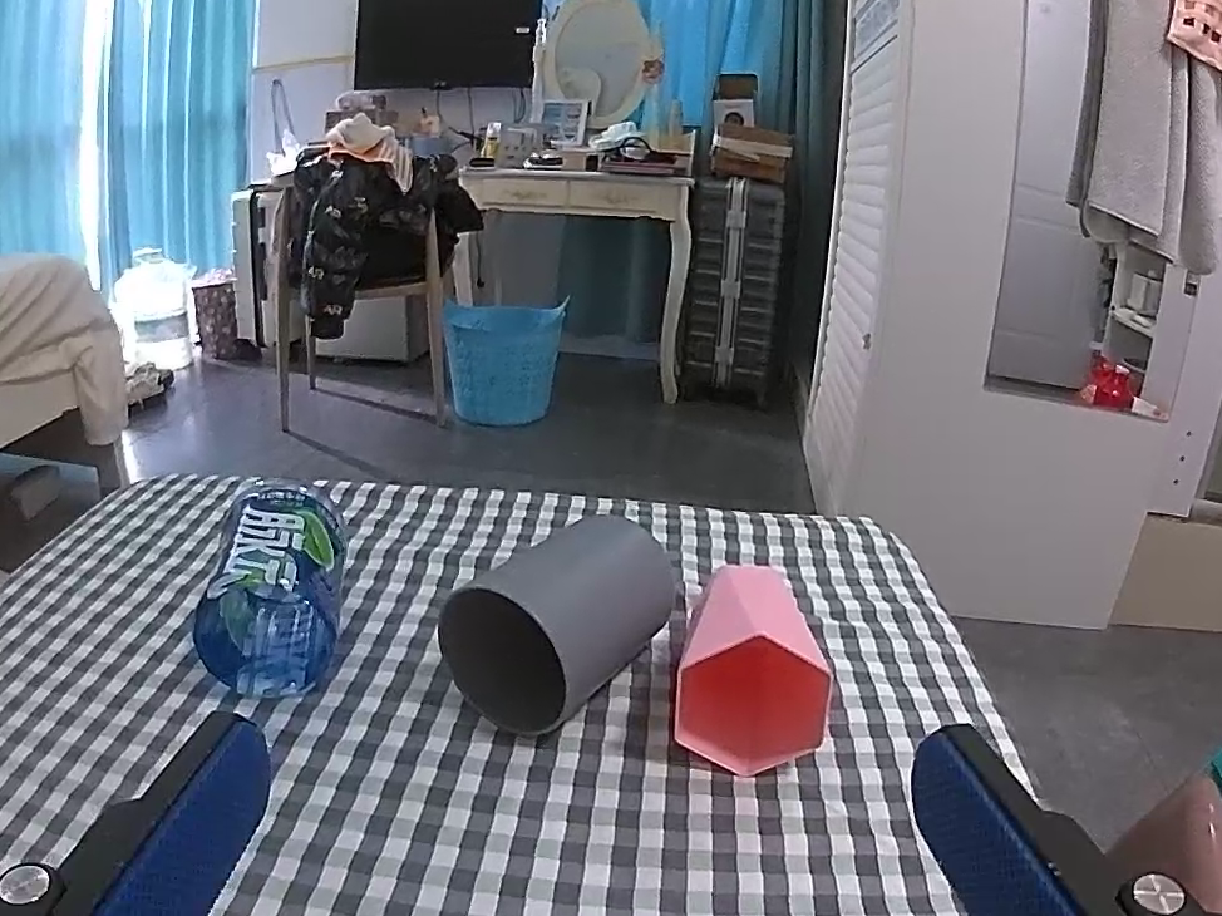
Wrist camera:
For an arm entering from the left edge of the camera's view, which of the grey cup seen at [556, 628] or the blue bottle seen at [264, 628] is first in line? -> the blue bottle
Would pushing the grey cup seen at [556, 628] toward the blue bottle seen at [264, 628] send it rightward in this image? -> no
